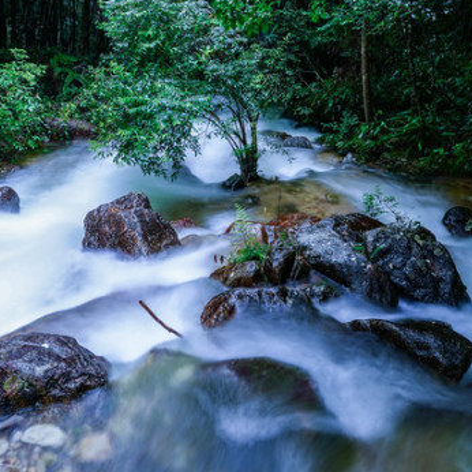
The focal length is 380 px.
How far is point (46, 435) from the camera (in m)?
2.81
